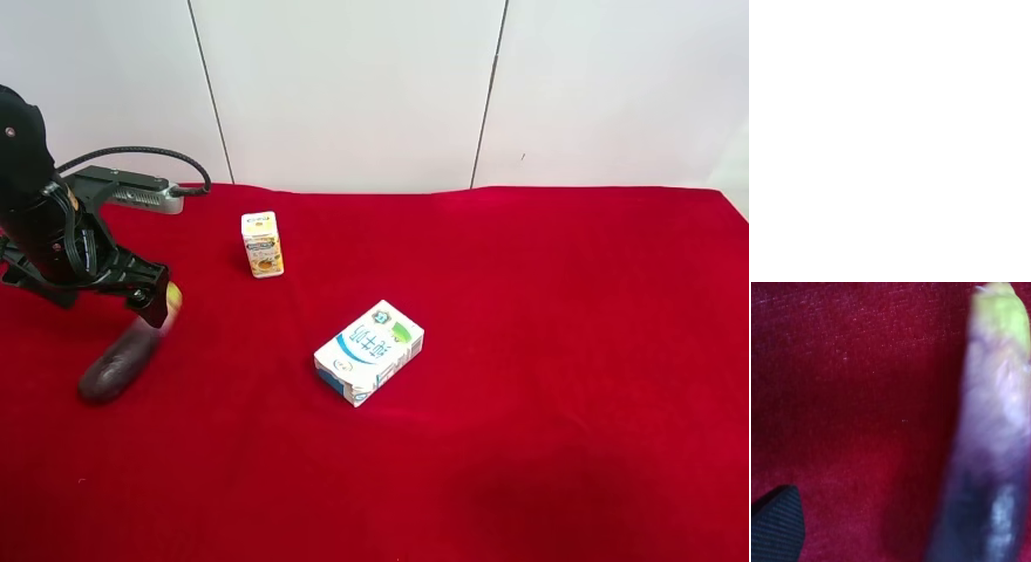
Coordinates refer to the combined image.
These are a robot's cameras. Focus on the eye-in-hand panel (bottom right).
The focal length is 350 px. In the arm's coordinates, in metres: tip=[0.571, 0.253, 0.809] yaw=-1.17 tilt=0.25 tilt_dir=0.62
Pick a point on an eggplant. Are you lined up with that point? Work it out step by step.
Eggplant: at (997, 428)
Going straight down, the gripper lands at: (948, 455)
Error right in the picture ≈ 0.023 m
Error up in the picture ≈ 0.016 m
Picture right, in the arm's axes = (cos(yaw), sin(yaw)) = (cos(-1.17), sin(-1.17)) = (0.390, -0.921)
Picture up, in the arm's axes = (-sin(yaw), cos(yaw)) = (0.921, 0.390)
Move = error right * picture right + error up * picture up = 0.023 * (0.390, -0.921) + 0.016 * (0.921, 0.390) = (0.024, -0.015) m
New position = tip + move = (0.571, 0.253) + (0.024, -0.015) = (0.595, 0.238) m
Distance to move = sqrt(0.024^2 + (-0.015)^2) = 0.028 m
Lined up (within 0.02 m)? 0.028 >= 0.02, so no
